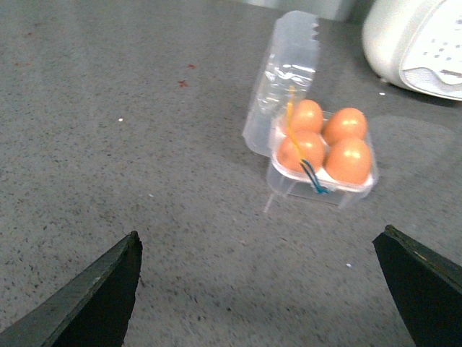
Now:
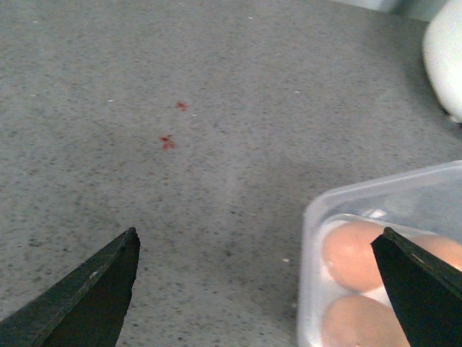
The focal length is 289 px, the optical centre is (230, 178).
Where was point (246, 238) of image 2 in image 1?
[234, 130]
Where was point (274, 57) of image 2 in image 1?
[256, 43]
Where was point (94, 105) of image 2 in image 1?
[133, 64]
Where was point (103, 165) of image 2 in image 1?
[141, 93]
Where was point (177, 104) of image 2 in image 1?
[189, 66]
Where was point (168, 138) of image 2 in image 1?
[183, 82]
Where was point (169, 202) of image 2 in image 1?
[184, 112]
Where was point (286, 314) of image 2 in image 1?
[259, 165]
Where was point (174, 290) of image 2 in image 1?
[189, 150]
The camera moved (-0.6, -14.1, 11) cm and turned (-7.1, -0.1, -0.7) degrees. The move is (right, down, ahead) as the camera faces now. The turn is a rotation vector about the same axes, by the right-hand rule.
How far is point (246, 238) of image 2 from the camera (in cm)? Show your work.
Same point in image 1: (234, 130)
Lens distortion: small
Corrected for the turn = (234, 130) rotated by (7.1, 0.1, 0.7) degrees = (235, 92)
Parallax in y = 92 − 238 = -146 px
Pixels from centre = 92 − 178 = -86 px
Depth = (focal length × move down − pixels from centre × move ahead) ÷ parallax = (289 × (-14.1) − (-86) × 11) ÷ (-146) = (-4074.9 − (-946)) ÷ (-146) = -3128.9 ÷ (-146) = 21.4 cm
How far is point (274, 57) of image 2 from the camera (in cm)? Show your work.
Same point in image 1: (256, 43)
Lens distortion: small
Corrected for the turn = (256, 43) rotated by (7.1, 0.1, 0.7) degrees = (260, -3)
Parallax in y = -3 − 57 = -60 px
Pixels from centre = -3 − 178 = -181 px
Depth = (focal length × move down − pixels from centre × move ahead) ÷ parallax = (289 × (-14.1) − (-181) × 11) ÷ (-60) = (-4074.9 − (-1991)) ÷ (-60) = -2083.9 ÷ (-60) = 34.7 cm
